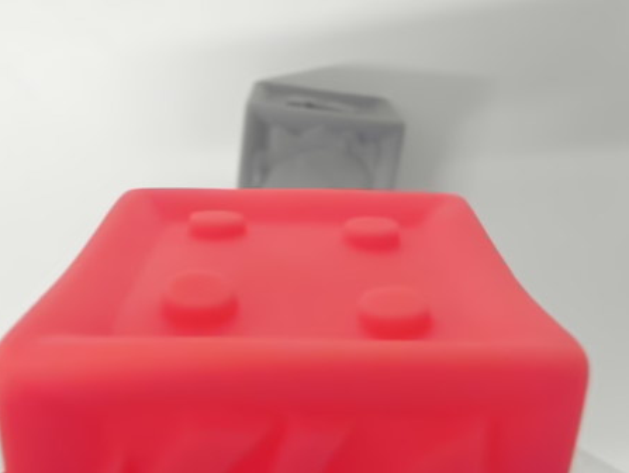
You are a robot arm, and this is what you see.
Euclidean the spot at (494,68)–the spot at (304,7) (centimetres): 7.9
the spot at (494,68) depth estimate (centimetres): 28.4
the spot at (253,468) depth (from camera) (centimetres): 7.1
